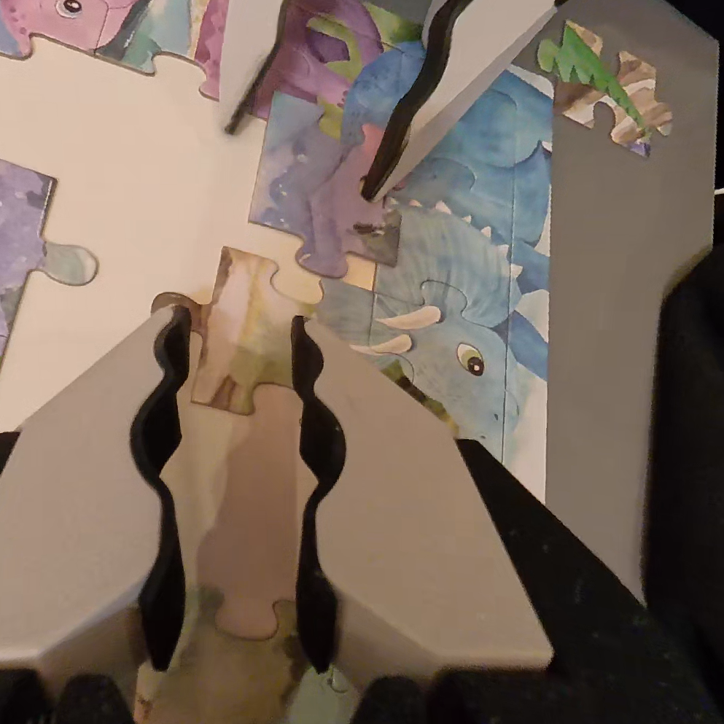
| distance from camera to the spot at column 320, row 433 | 11 centimetres. |
| Euclidean distance the spot at column 520, row 458 to the spot at column 496, row 362 | 3 centimetres. |
| the spot at column 332, row 37 camera depth | 20 centimetres. |
| more distant of the spot at column 327, row 76 / the spot at column 287, row 520 | The spot at column 327, row 76. |
| point-to-point distance the spot at column 332, row 37–the spot at column 287, row 520 | 16 centimetres. |
| the spot at column 520, row 458 distance to camera | 19 centimetres. |
| the spot at column 327, row 76 to the spot at column 251, row 405 dist | 11 centimetres. |
| nearer item, the spot at column 496, row 362 vs the spot at column 251, row 405 | The spot at column 251, row 405. |
